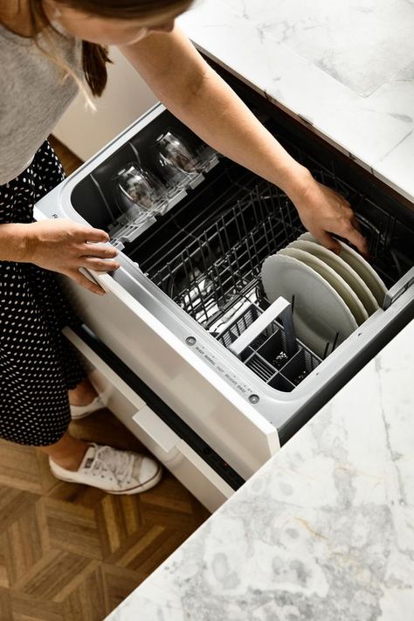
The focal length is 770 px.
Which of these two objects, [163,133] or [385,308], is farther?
[163,133]

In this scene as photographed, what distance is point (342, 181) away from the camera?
3.81 feet

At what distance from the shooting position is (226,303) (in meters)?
1.21

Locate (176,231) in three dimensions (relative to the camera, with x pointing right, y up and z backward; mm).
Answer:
(-49, 128, -1254)

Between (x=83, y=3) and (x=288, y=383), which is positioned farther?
(x=288, y=383)

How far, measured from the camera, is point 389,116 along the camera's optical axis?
1076 mm

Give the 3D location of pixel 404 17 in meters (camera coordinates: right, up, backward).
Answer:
(0.30, 0.44, -1.16)

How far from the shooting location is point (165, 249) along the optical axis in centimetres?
124

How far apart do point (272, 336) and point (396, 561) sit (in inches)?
14.6

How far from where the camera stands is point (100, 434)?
1.79 m

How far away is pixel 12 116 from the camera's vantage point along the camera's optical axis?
2.91 feet

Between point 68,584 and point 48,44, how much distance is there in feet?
3.87

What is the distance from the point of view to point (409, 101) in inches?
42.7

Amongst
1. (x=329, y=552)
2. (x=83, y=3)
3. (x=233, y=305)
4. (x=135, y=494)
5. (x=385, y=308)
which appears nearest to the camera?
(x=83, y=3)

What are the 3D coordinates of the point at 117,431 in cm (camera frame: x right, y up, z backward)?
(-21, -28, -179)

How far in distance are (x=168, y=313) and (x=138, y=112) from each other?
0.58 metres

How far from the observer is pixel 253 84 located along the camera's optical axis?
1.12 m

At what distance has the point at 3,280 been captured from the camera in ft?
3.83

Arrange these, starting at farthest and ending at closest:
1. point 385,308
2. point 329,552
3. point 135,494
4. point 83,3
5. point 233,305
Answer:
point 135,494 → point 233,305 → point 385,308 → point 329,552 → point 83,3

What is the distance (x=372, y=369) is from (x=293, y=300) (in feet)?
0.78

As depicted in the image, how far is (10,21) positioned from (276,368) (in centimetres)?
59

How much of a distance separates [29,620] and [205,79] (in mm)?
1166

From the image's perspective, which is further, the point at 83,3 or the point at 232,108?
the point at 232,108
